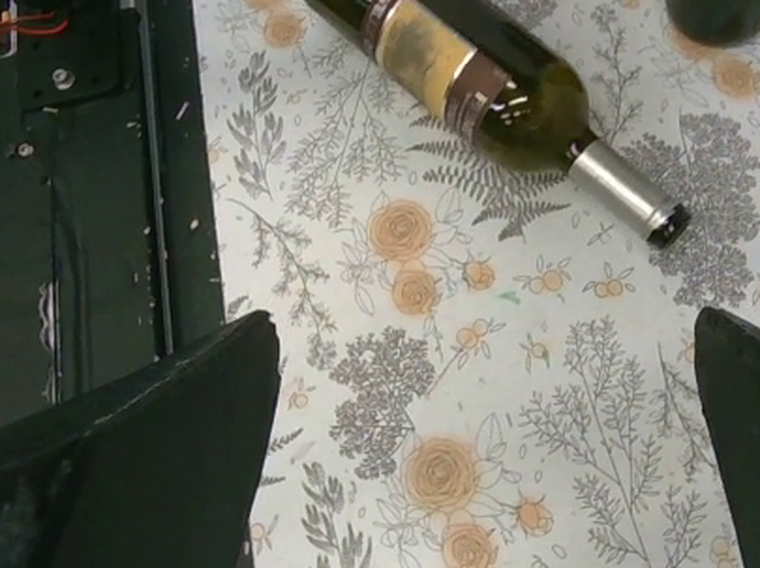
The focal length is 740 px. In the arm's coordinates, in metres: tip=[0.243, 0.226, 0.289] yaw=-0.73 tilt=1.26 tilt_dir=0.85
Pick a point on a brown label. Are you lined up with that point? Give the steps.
Brown label: pixel (436, 64)
Where the gripper would land if lowered vertically: (505, 463)
Gap right in the picture: about -0.035 m
Gap up in the picture: about 0.206 m
Picture right, in the arm's axes = (cos(yaw), sin(yaw)) = (cos(-0.73), sin(-0.73)) = (0.745, -0.667)
Picture up, in the arm's axes = (-sin(yaw), cos(yaw)) = (0.667, 0.745)
Move = gap right * picture right + gap up * picture up = -0.035 * (0.745, -0.667) + 0.206 * (0.667, 0.745) = (0.111, 0.177) m
Target = tip + move = (0.243, 0.226) + (0.111, 0.177) = (0.354, 0.403) m
Distance to move = sqrt(0.111^2 + 0.177^2) = 0.209 m
Lined up (within 0.02 m)? 0.209 >= 0.02, so no
